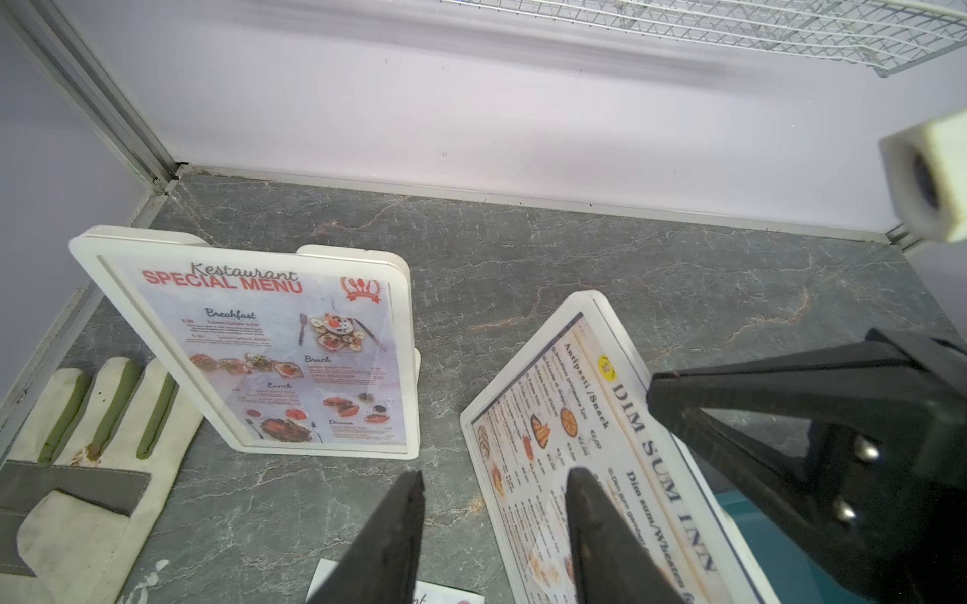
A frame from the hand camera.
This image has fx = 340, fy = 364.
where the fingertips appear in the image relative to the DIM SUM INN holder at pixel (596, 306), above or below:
below
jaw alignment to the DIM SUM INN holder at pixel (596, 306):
right 5.7 cm / up 0.4 cm
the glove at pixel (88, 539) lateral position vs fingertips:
left 31.7 cm
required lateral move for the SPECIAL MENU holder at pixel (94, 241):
left
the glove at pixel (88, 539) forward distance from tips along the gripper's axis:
9.7 cm
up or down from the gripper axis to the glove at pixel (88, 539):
down
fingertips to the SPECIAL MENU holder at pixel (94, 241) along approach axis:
10.1 cm
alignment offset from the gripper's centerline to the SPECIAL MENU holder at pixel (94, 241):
left 19.7 cm / up 3.5 cm
